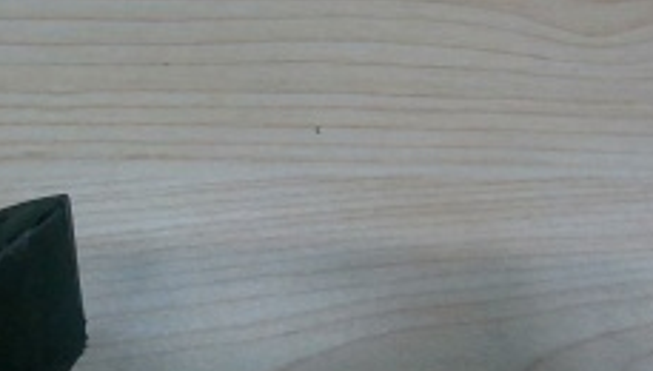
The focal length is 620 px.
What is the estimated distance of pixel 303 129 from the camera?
0.476 feet

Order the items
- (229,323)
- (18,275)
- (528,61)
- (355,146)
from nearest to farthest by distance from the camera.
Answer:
(18,275)
(229,323)
(355,146)
(528,61)

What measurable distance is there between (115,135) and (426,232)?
73 millimetres

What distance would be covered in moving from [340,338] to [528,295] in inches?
1.54

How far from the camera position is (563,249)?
0.428ft

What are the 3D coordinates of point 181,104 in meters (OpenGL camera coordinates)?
(-0.035, 0.019, -0.147)

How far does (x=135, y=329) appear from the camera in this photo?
0.375ft

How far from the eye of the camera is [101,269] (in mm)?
121

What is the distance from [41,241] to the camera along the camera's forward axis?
77mm

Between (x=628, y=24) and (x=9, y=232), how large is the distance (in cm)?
16.7

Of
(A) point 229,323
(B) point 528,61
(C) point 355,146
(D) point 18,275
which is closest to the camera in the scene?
(D) point 18,275

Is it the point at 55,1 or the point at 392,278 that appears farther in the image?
the point at 55,1

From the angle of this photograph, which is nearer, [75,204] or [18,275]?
[18,275]

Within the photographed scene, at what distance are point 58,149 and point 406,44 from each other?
9.0cm

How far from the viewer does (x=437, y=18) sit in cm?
17.2

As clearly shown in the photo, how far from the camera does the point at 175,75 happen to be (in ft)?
0.498

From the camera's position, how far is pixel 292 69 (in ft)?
0.513

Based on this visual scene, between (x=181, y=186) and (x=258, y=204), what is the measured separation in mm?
17

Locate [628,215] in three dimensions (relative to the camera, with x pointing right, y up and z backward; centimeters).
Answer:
(6.7, -0.7, -13.7)

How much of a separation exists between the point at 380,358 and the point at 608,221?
6.1cm

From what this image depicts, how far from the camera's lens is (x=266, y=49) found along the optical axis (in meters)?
0.160

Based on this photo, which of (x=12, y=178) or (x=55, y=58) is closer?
(x=12, y=178)

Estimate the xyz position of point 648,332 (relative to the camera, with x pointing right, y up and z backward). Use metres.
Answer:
(0.063, -0.029, -0.121)
